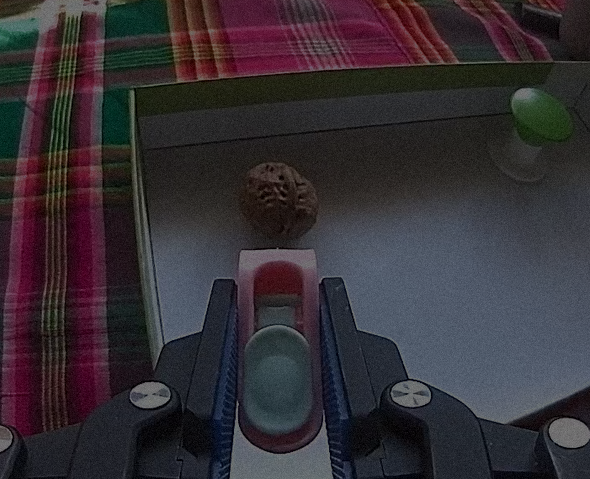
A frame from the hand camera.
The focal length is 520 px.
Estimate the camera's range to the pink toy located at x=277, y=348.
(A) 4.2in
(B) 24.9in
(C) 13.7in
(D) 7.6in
(A)
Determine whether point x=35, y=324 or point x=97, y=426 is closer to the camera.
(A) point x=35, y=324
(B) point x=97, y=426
(B)
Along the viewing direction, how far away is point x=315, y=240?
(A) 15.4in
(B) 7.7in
(B)
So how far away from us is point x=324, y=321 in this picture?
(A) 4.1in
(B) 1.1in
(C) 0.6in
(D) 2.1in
(A)
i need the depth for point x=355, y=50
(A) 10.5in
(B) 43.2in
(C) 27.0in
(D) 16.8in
(A)
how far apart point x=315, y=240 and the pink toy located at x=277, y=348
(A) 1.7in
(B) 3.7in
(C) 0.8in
(B)
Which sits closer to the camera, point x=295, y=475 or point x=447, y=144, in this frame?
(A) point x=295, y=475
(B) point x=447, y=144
(A)
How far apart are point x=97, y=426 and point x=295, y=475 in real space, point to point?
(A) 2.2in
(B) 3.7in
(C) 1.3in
(B)
